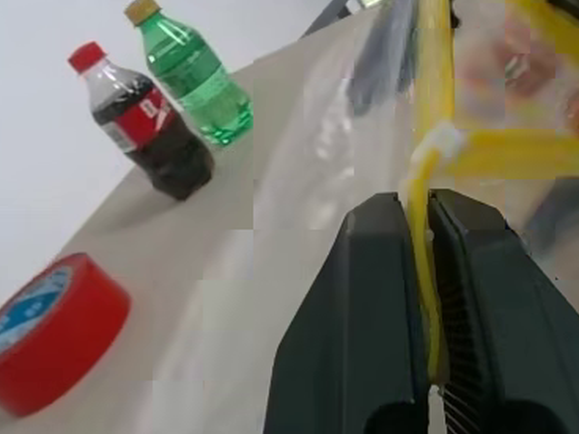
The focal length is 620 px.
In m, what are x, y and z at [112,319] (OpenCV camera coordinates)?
(-0.126, 0.074, 0.470)

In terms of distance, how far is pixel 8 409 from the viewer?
0.465m

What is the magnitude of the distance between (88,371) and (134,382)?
6.8 cm

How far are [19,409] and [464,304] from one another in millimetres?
455

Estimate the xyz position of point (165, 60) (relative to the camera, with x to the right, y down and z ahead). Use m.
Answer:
(-0.113, -0.146, 0.576)

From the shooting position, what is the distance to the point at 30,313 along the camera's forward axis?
477 millimetres

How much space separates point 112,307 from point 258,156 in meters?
0.177

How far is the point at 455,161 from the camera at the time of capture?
0.092m

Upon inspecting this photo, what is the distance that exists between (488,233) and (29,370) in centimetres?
42.4

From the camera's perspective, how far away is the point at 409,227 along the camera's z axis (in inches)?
3.17

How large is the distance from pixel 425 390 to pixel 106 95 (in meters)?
0.515

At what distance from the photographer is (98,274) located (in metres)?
0.486

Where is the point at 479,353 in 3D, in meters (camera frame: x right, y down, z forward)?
(0.020, 0.014, 0.064)

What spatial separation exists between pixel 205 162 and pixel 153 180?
0.050 metres

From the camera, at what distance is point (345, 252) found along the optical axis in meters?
0.076

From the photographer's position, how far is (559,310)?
6.7cm

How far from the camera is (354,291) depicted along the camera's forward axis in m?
0.070

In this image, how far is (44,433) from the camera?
425 millimetres
